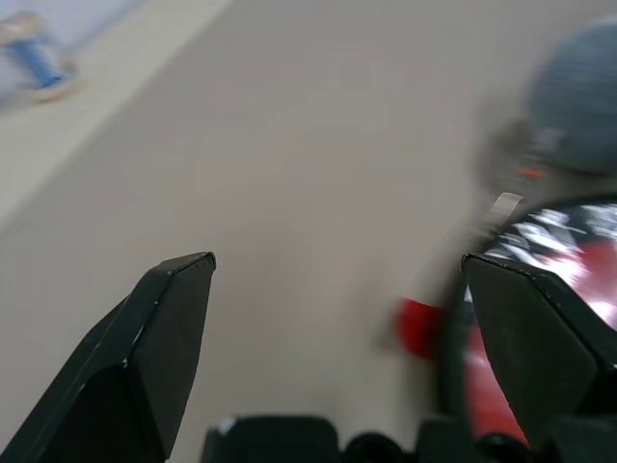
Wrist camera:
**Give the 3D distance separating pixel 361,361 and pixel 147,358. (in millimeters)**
Roughly 115 mm in a straight line.

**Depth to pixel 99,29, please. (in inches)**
Around 18.5 in.

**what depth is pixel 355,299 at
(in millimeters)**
The camera is 178 mm from pixel 355,299.

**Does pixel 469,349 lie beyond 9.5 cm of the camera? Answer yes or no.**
Yes

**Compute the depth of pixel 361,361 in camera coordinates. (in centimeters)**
Close to 16.1 cm.

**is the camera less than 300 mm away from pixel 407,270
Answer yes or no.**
Yes

